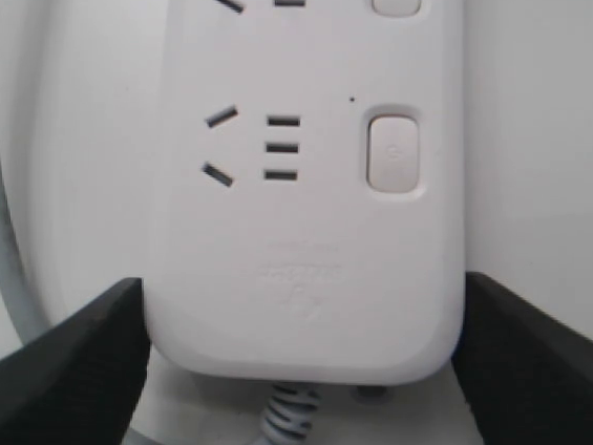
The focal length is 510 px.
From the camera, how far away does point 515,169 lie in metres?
0.140

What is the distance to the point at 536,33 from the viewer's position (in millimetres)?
144

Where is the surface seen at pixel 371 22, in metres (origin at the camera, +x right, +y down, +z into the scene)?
(0.017, -0.045, 0.116)

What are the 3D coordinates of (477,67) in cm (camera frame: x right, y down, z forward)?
(5.0, -4.3, 14.3)

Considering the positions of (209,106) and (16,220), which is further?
(16,220)

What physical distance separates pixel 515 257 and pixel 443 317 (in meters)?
0.042

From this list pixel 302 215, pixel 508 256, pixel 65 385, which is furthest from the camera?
pixel 508 256

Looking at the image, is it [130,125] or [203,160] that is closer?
[203,160]

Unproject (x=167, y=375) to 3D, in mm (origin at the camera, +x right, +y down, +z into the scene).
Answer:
(-33, 39, 137)

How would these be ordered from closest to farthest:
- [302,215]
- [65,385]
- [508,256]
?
1. [65,385]
2. [302,215]
3. [508,256]

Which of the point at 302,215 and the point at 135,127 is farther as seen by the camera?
the point at 135,127

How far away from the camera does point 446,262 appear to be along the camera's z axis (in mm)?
109

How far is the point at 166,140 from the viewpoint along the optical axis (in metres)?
0.116

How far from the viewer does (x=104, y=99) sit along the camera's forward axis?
0.145 metres

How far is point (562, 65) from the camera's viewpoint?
143mm

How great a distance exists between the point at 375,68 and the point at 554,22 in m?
0.066

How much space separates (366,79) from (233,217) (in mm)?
43

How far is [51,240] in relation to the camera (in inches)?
5.58

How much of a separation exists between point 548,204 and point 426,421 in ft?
0.213

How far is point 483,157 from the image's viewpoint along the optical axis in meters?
0.141

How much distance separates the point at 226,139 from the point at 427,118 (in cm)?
4.5

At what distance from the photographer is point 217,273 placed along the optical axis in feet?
0.361
